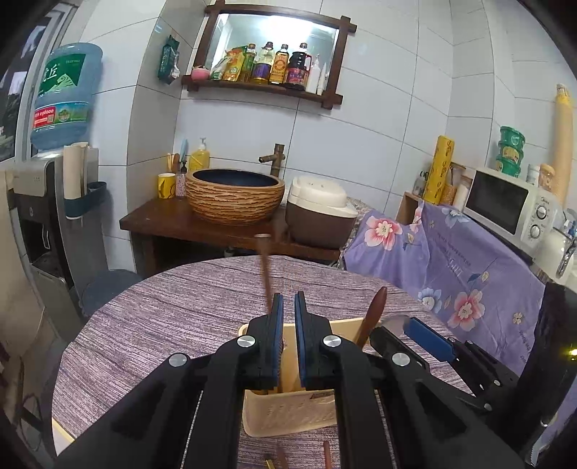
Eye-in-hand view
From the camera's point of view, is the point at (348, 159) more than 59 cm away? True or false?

true

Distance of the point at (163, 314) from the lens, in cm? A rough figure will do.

33 cm

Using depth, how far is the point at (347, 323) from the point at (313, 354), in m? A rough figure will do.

0.14 m

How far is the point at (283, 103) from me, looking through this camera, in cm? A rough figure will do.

90 cm

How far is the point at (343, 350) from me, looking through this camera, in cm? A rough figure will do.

7 cm

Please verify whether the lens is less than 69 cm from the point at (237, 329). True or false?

true

